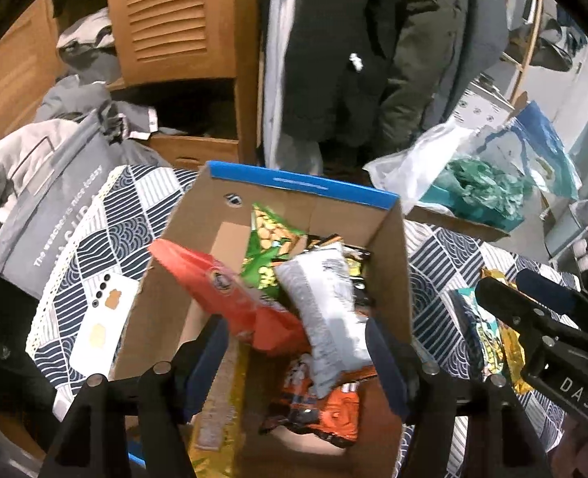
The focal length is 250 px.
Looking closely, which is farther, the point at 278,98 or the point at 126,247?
the point at 278,98

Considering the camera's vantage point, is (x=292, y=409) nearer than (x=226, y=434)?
No

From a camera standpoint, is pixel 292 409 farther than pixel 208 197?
No

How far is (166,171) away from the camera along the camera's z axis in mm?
394

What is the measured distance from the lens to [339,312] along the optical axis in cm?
16.3

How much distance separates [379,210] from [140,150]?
0.78m

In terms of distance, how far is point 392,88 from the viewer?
15.70 inches

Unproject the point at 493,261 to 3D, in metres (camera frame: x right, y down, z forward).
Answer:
(0.354, 0.034, 0.341)

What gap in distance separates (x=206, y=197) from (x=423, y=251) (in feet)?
1.01

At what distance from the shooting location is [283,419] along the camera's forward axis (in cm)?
18.5

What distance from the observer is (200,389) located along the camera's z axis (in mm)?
73

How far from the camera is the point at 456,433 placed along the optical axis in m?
0.20

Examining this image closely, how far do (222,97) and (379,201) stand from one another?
26.65 inches

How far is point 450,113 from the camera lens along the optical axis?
407 mm

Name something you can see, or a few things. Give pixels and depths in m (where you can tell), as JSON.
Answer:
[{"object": "open cardboard box", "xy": [395, 263], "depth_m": 0.238}, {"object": "green packet", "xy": [264, 243], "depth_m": 0.281}, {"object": "white-grey packet", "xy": [326, 304], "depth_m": 0.171}, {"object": "orange packet", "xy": [321, 410], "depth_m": 0.187}, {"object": "grey bag", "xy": [56, 206]}, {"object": "red packet", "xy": [223, 292], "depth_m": 0.177}]

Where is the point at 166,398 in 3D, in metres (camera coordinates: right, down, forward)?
(-0.039, 0.048, 0.057)

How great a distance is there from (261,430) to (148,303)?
160 mm

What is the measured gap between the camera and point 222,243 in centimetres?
33.5
